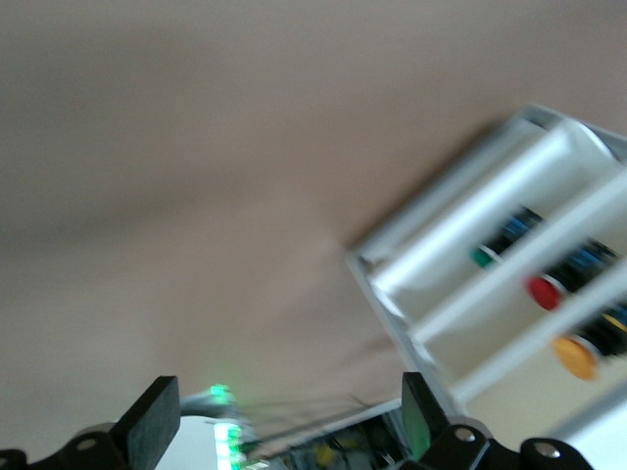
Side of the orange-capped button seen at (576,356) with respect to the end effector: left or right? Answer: right
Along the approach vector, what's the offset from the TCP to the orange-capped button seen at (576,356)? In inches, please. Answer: approximately 5.2 in
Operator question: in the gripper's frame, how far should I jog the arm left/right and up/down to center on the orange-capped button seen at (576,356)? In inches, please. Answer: right: 8.5 in, down: 1.7 in
